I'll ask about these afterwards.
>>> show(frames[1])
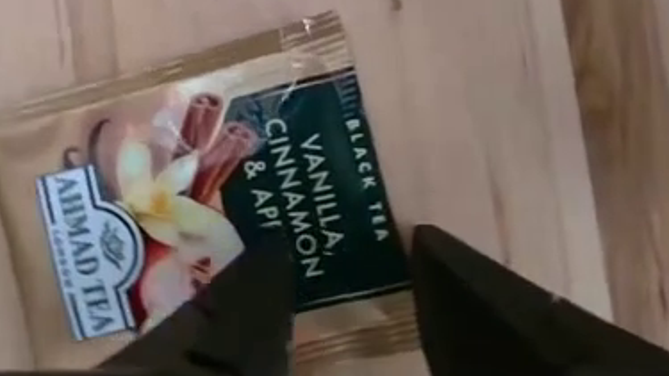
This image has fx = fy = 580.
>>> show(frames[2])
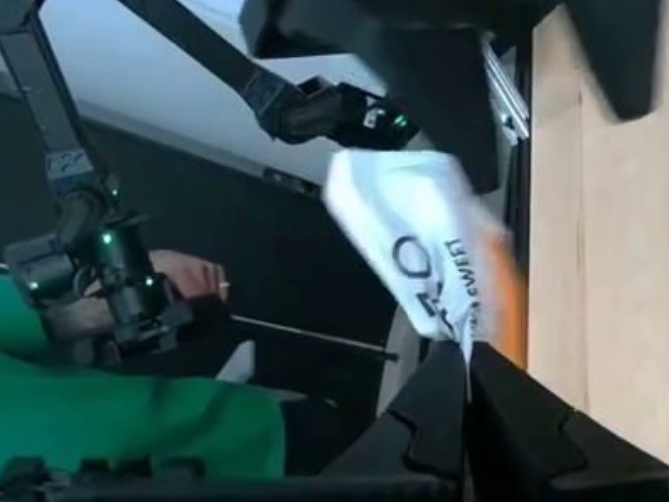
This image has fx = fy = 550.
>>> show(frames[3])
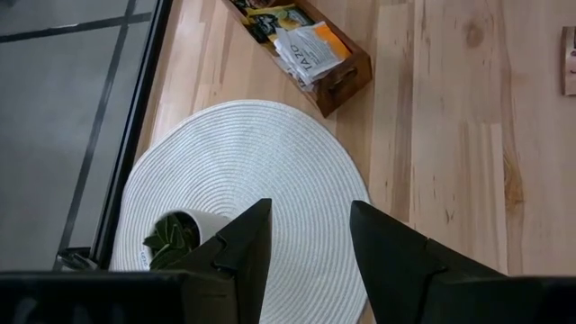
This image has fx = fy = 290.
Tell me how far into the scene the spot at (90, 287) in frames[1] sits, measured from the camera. It's 9.0 cm away.
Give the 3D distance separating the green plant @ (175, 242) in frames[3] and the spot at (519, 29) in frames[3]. approx 44.0 cm
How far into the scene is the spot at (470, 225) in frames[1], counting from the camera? About 9.0 cm from the camera.
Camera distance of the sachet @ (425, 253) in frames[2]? Close to 11.1 cm.
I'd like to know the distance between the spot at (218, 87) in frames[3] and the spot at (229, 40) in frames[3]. About 8.3 cm apart.
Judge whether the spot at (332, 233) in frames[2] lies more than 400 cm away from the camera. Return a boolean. false
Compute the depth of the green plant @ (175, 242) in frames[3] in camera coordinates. Estimated at 30.1 cm.
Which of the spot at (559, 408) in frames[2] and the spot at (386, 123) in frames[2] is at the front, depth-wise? Looks like the spot at (559, 408) in frames[2].
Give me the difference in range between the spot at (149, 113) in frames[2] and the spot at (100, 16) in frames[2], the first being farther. Looks like 51.4 cm.
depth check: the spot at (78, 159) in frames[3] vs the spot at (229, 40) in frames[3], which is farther The spot at (78, 159) in frames[3] is further.
